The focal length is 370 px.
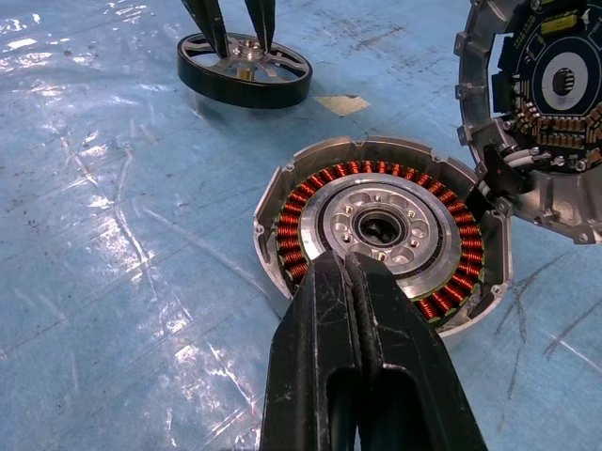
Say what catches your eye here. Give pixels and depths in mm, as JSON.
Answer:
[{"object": "motor housing", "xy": [377, 230], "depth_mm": 153}]

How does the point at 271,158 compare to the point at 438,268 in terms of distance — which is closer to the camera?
the point at 438,268

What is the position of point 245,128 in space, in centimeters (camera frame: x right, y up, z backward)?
(-3.2, 6.1, -22.4)

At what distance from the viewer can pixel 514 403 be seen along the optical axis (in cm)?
12.9

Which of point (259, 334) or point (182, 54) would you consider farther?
point (182, 54)

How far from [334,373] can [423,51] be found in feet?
0.96

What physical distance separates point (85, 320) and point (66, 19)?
0.30 m

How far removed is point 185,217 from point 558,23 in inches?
6.25

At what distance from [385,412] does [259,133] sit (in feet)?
0.61

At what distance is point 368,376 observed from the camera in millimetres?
61

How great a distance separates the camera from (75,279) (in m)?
0.16

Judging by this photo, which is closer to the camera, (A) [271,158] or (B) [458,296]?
(B) [458,296]

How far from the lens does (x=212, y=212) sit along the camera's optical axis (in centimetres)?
18.3

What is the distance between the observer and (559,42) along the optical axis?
106mm

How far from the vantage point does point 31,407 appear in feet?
0.42

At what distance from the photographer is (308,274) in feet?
0.27

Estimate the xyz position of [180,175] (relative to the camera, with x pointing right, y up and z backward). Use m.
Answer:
(-0.064, 0.029, -0.198)

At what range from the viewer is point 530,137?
12.5cm
